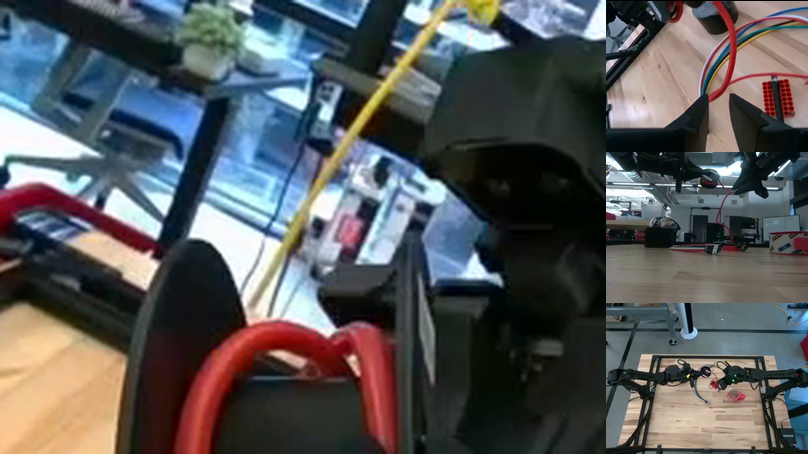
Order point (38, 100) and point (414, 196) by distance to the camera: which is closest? Point (38, 100).
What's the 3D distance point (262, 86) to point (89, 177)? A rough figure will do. 1.0m.
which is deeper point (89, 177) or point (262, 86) Point (89, 177).
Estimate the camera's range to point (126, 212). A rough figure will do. 3.0m.
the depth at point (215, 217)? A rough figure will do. 3.4m.
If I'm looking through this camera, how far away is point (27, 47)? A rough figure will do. 3.3m.
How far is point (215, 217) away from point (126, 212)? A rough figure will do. 0.5m.
